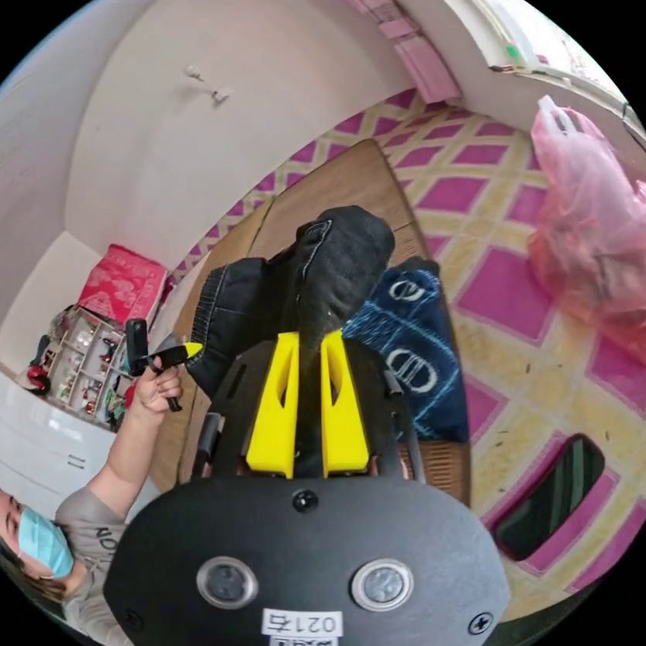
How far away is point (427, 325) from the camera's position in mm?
347

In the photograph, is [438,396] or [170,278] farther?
[170,278]

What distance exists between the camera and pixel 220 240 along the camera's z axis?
223.5 cm

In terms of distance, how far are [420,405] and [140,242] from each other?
347.4 cm

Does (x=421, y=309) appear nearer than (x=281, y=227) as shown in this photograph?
Yes

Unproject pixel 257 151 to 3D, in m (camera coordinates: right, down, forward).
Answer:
(-0.522, -1.430, 1.488)

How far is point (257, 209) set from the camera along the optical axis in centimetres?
188.0

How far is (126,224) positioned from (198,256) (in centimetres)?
114.2

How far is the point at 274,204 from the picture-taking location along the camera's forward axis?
5.350ft

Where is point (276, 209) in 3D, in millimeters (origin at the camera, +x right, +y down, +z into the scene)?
(-332, -828, 1487)

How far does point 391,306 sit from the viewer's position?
1.325ft

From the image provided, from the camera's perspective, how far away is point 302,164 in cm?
153.6

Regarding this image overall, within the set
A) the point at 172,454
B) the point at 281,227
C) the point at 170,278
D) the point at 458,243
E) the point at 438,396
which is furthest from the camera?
the point at 170,278

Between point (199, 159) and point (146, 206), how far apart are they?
0.984 meters

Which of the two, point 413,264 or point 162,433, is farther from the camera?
point 162,433

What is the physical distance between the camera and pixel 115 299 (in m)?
2.173

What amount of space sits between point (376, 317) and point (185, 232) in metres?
2.684

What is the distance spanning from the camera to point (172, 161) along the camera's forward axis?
1.473 m

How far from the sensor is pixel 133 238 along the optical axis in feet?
7.195

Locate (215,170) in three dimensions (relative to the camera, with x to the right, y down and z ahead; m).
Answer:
(-0.951, -1.401, 1.608)

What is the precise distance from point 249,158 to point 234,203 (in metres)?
0.500

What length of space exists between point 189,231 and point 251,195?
3.177ft

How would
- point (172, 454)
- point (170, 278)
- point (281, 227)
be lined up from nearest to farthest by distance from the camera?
point (172, 454), point (281, 227), point (170, 278)
